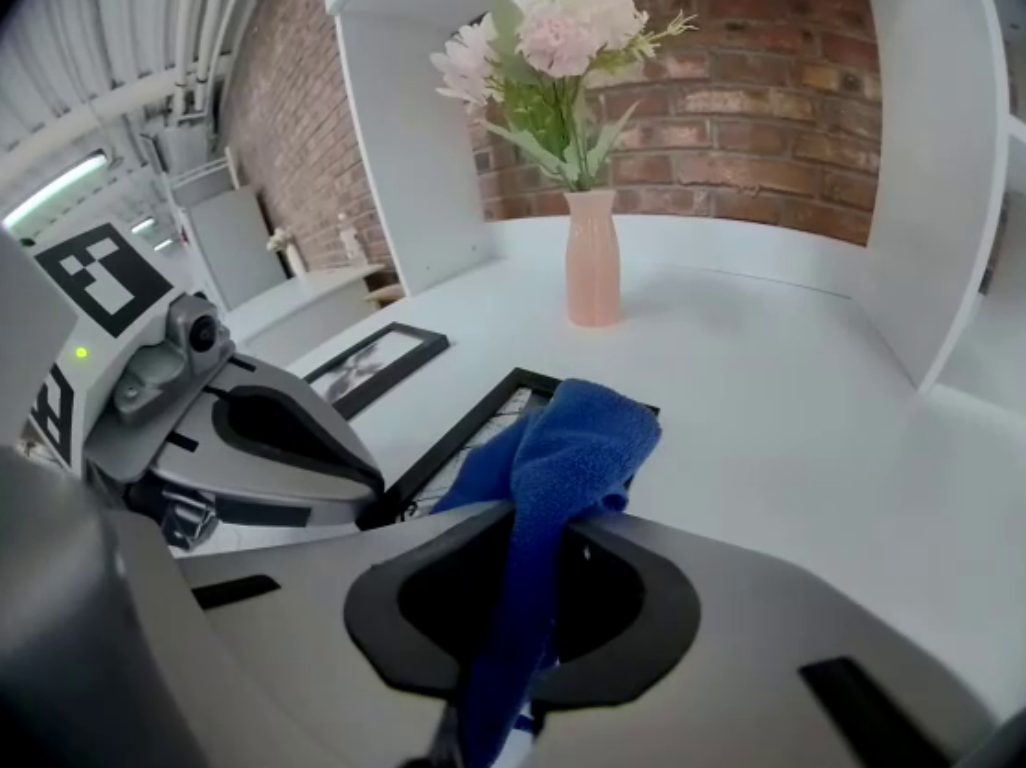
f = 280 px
| object width the pink vase | 1.9 inches |
| the pink vase overall length | 5.0 inches |
| depth to the pink vase | 9.5 inches |
